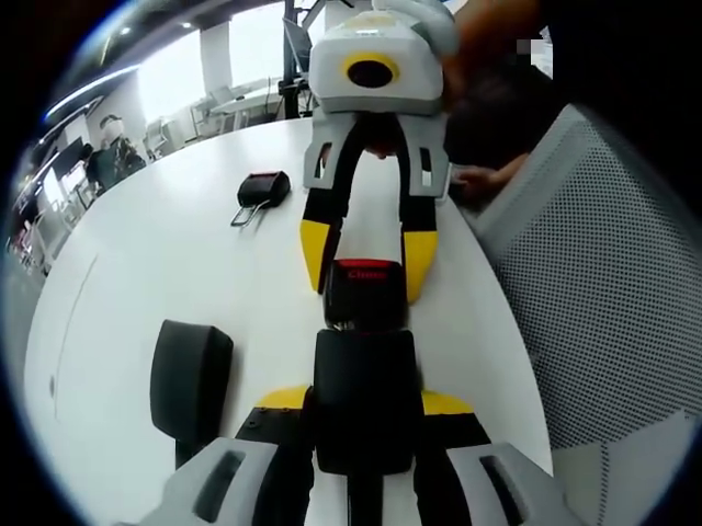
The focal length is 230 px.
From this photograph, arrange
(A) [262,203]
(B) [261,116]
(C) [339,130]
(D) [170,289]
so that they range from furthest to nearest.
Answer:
(B) [261,116], (A) [262,203], (D) [170,289], (C) [339,130]

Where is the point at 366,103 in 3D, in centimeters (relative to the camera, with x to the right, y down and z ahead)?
(0.3, -10.9, 11.4)

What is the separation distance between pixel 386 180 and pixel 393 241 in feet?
0.358

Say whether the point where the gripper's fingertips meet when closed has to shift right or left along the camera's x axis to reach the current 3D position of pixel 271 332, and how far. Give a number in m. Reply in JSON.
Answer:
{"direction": "left", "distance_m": 0.064}

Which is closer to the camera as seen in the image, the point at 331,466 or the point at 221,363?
the point at 331,466

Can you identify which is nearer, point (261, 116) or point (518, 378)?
point (518, 378)

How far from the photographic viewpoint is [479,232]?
0.221 metres

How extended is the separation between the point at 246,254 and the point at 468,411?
197 mm

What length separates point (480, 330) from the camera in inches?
5.88

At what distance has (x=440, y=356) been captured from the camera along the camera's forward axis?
0.454 ft

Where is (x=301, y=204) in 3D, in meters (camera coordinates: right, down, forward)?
(-0.064, -0.078, 0.229)

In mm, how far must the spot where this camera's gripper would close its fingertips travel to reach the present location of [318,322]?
56

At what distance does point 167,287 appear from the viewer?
162 millimetres

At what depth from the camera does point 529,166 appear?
0.156 meters

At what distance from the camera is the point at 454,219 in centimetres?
22.3

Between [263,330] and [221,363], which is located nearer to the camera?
[221,363]

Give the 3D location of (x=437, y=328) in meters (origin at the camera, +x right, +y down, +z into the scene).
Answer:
(0.051, 0.034, 0.151)

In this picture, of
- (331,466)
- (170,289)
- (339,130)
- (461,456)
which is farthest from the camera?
(170,289)

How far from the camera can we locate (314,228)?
147mm

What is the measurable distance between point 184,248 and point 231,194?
0.096 meters

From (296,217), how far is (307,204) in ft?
0.244

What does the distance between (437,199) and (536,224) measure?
0.383ft

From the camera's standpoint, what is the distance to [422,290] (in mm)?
168

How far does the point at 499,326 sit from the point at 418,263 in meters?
0.082

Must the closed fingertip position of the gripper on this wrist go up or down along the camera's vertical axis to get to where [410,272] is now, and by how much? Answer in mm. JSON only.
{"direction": "up", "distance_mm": 63}

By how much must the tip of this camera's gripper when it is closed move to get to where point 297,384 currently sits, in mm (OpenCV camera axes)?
(-42, 5, 10)

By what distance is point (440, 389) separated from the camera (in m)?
0.125
